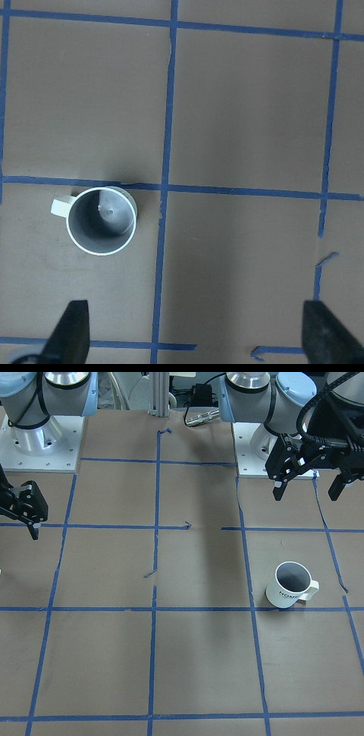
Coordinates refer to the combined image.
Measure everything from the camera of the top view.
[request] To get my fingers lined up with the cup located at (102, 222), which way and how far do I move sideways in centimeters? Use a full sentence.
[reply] Taken left-right from the claw, the cup located at (102, 222) is located 10.8 centimeters left.
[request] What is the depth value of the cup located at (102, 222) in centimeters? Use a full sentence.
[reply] The cup located at (102, 222) has a depth from the camera of 51.9 centimeters.
